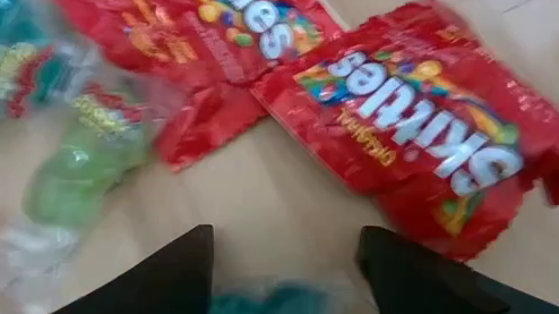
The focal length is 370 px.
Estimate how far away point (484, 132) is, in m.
0.088
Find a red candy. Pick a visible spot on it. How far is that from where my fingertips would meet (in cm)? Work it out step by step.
Where the fingertips would meet: pixel (297, 240), depth: about 11.0 cm
Red candy: pixel (435, 133), depth: about 9.1 cm
Forward = object depth - fingertip depth = 9.1 - 11.0 = -1.9 cm
Right of the fingertips: about 3.3 cm
Down from the fingertips: about -3.0 cm
Distance = sqrt(forward^2 + right^2 + down^2) = sqrt((-1.9)^2 + 3.3^2 + (-3.0)^2) = 4.8 cm
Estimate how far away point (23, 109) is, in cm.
11.4
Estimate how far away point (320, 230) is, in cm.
10.5
